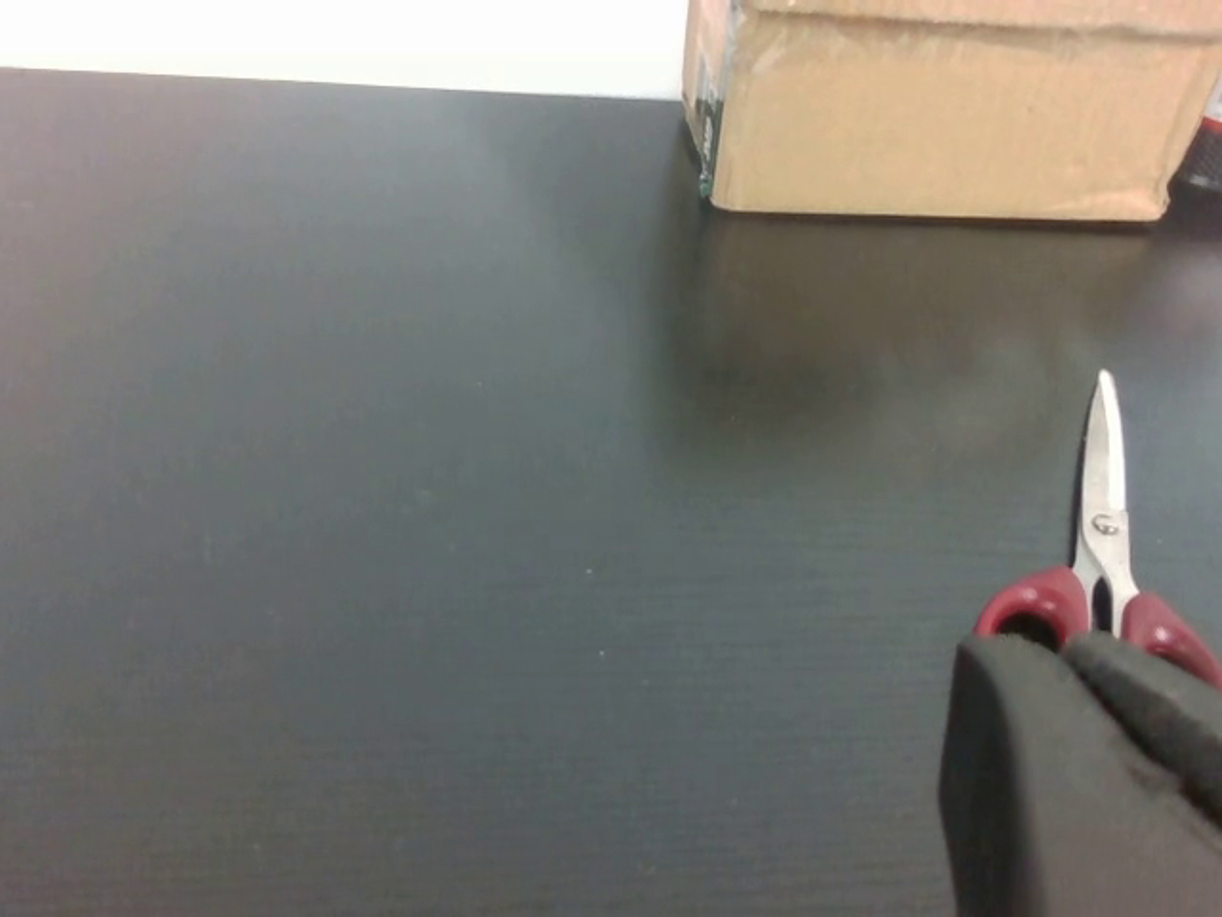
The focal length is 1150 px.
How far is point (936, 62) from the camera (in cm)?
44.9
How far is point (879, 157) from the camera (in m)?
0.477
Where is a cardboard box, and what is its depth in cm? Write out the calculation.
Position in the image: (1033, 109)
Edge pixels: (688, 110), (1201, 110)
Apparent size = 1201 - 688 = 513 px
Physical size: about 21.2 cm
Depth = focal length * physical size / apparent size = 1150 * 21.2 / 513 = 47.5 cm
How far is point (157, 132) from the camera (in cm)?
53.4
